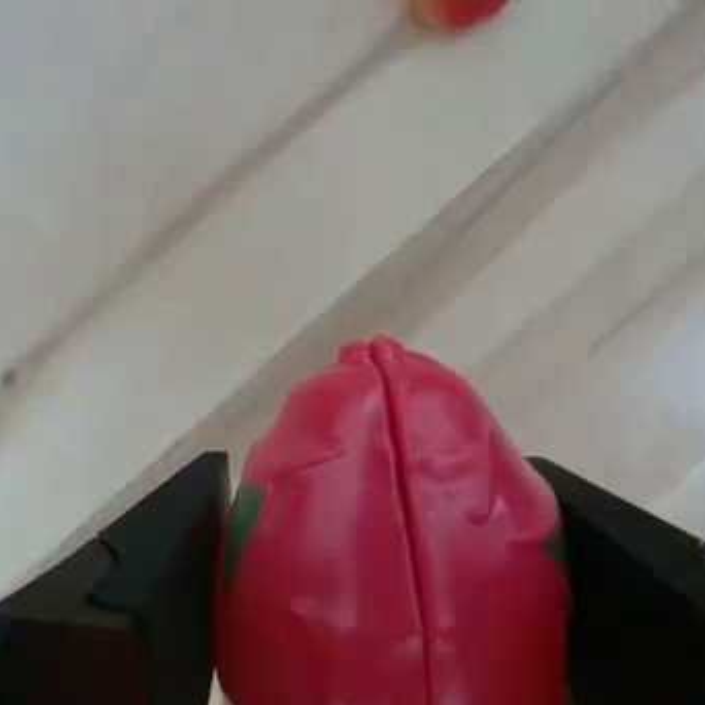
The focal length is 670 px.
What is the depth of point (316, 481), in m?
0.081
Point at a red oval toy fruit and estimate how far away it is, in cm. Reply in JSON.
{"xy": [394, 596], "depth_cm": 7.5}
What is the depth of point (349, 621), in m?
0.074
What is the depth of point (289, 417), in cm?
9.0
